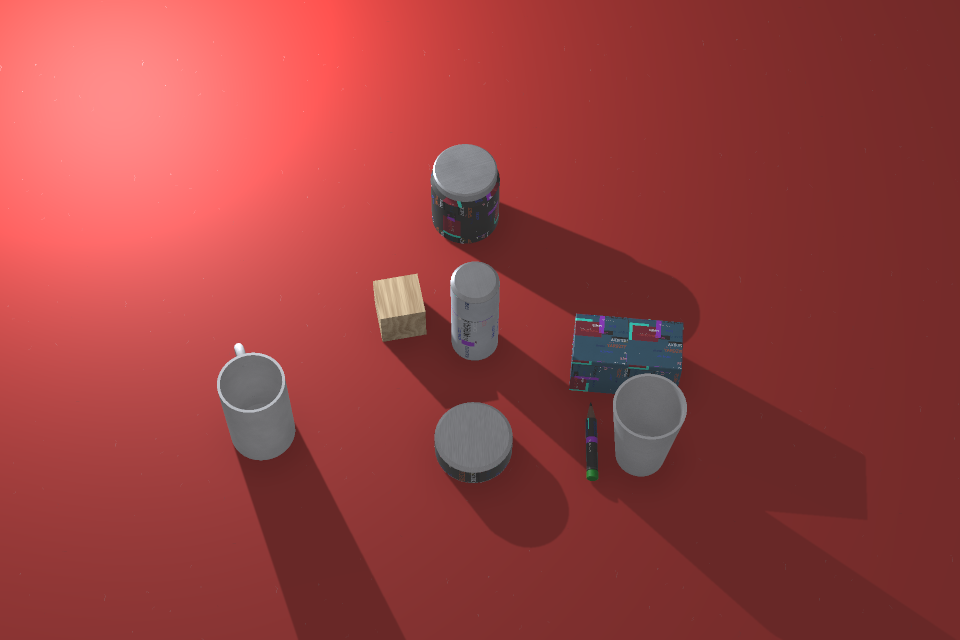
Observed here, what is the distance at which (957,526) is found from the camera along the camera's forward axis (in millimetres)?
1728

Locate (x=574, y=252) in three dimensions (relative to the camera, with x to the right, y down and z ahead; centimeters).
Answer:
(11.2, -8.0, 190.2)

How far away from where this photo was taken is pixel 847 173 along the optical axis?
1.963m

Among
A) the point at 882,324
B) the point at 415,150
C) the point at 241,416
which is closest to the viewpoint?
the point at 241,416

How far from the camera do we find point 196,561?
170.2 centimetres

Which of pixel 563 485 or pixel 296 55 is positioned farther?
pixel 296 55

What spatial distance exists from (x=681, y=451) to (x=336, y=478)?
1.247ft

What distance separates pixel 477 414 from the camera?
1.753 metres

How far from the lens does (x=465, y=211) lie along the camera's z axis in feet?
6.045

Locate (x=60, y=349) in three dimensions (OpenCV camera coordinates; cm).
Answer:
(-47.8, 3.4, 183.2)

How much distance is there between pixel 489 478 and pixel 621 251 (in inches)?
13.30

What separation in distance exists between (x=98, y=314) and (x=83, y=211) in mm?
148

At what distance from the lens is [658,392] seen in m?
1.708

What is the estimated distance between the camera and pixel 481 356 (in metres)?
1.817

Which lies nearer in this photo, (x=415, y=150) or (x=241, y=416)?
(x=241, y=416)

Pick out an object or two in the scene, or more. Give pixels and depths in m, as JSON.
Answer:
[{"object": "jar", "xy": [465, 193], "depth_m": 1.822}, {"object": "mug", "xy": [252, 392], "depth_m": 1.768}]

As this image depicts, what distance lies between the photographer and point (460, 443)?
1.735m

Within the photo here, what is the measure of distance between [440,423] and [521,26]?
60.0 centimetres
